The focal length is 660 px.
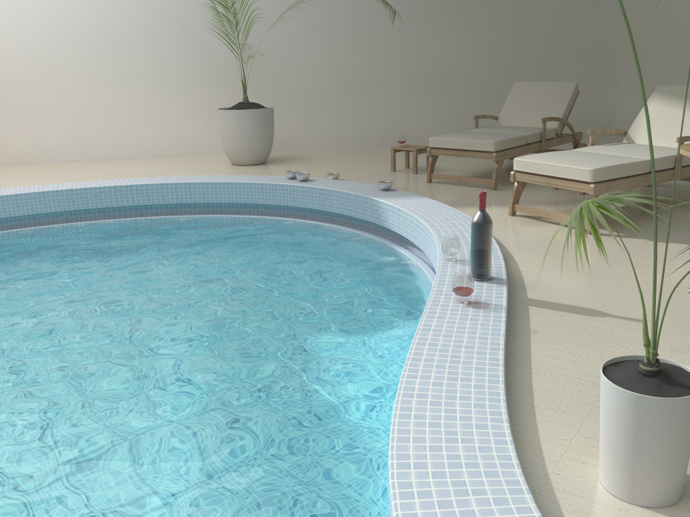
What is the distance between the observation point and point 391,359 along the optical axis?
318 cm

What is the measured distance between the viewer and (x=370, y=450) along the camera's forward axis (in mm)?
2444

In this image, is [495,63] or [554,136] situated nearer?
[554,136]

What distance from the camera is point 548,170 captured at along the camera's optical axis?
4.46m

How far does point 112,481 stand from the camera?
2317 millimetres

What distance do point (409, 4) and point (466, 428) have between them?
764cm

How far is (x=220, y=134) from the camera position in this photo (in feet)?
24.9

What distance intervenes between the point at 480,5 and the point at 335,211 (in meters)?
4.63

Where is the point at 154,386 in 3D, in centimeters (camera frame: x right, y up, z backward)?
(-86, -58, -299)

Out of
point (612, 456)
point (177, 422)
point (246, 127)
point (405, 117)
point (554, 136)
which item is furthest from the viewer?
point (405, 117)

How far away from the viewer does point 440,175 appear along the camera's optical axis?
6129 mm

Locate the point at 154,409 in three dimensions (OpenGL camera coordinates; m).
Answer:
(-0.80, -0.64, -2.80)

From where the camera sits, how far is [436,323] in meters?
2.71

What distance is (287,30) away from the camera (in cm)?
835

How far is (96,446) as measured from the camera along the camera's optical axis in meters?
2.54

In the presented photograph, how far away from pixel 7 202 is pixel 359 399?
450cm

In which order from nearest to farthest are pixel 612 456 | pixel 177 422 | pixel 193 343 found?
pixel 612 456 → pixel 177 422 → pixel 193 343

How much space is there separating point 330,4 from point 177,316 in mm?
5832

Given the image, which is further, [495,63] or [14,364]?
[495,63]

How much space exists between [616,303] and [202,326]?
7.05 feet

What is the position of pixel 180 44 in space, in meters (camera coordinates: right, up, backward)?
(-2.03, 2.65, -8.16)

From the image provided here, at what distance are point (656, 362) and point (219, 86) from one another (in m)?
7.54

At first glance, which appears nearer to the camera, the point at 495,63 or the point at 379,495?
the point at 379,495
